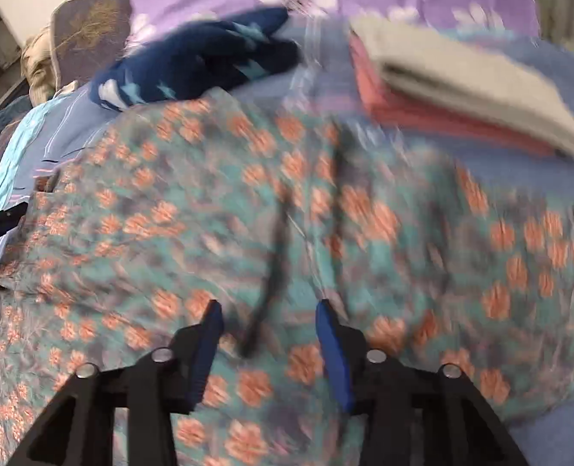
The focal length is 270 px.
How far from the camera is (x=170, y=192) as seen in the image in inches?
7.48

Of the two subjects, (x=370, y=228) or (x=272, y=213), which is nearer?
(x=370, y=228)

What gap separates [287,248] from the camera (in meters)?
0.150

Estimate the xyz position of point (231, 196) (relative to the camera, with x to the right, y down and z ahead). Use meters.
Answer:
(-0.038, -0.025, 0.177)

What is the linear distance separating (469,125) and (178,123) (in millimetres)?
232

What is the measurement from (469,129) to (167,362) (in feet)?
0.761

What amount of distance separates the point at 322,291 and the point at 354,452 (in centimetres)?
8.4

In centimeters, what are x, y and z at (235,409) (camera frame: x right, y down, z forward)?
(-2.5, 9.0, 11.1)

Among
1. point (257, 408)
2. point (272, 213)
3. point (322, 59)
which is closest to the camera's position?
point (257, 408)

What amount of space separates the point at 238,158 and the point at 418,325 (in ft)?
0.522

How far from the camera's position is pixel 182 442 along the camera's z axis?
0.102 meters

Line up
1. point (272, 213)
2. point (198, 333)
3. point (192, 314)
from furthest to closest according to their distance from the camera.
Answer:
1. point (272, 213)
2. point (192, 314)
3. point (198, 333)

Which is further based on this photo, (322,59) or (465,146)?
(322,59)

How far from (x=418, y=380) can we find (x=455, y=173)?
0.378 feet

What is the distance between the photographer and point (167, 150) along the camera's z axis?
204mm

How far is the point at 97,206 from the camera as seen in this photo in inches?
7.88

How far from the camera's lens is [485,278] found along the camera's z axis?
0.114m

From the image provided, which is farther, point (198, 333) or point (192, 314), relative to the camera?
point (192, 314)

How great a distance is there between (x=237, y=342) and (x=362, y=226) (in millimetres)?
90

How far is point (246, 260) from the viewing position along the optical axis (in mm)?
153

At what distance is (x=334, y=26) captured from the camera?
1.226ft

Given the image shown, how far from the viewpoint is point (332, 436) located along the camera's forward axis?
0.093m

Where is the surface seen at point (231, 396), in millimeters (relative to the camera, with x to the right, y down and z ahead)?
(-27, 84, 115)
